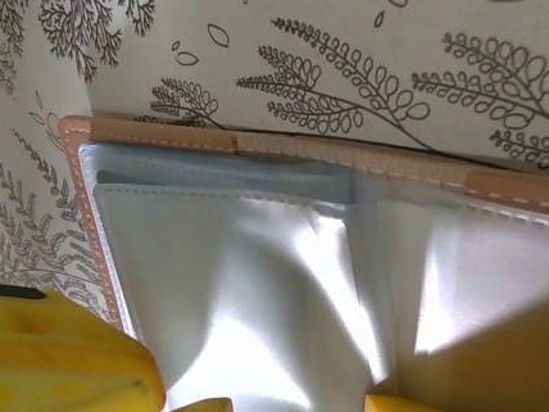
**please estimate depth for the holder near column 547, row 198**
6.1 cm.

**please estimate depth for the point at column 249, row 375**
11.0 cm.

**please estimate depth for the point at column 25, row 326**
11.0 cm.

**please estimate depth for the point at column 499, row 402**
7.4 cm.

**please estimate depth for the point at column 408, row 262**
7.7 cm.

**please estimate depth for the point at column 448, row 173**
6.9 cm.

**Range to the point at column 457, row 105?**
6.7 cm.

